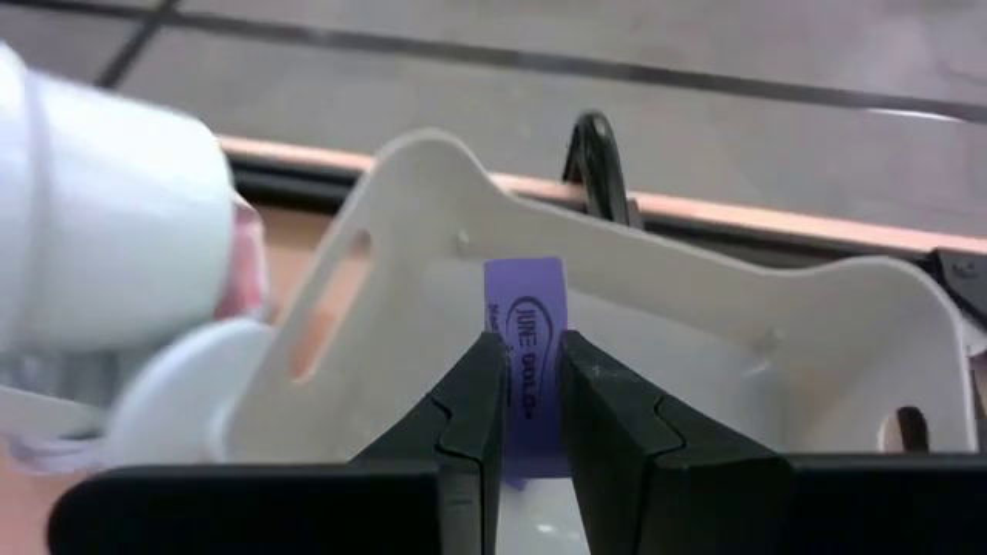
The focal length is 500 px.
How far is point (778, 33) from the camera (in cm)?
157.9
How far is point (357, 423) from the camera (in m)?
0.207
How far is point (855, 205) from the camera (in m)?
1.281
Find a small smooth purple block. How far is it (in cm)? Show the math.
Position in the image: (522, 279)
Edges: (524, 260), (531, 477)
Size in the image = sqrt((531 - 524)^2 + (477 - 260)^2) = 217 px
True size: about 4.6 cm
Distance from the camera = focal length * true size / size in the image = 500 * 4.6 / 217 = 10.6 cm
